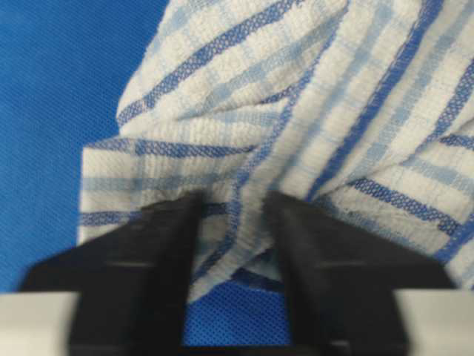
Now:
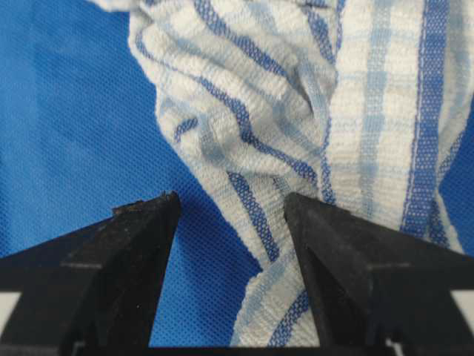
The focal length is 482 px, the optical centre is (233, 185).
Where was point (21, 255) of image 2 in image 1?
on the gripper
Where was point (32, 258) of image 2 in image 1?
on the gripper
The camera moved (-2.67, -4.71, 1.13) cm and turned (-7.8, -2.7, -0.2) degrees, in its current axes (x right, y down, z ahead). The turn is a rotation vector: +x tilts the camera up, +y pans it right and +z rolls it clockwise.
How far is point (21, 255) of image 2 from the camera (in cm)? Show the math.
Match in image 1: it moves with the camera, so can't triangulate
Depth: about 8.9 cm
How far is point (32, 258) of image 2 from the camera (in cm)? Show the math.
Match in image 1: it moves with the camera, so can't triangulate
Depth: about 8.7 cm
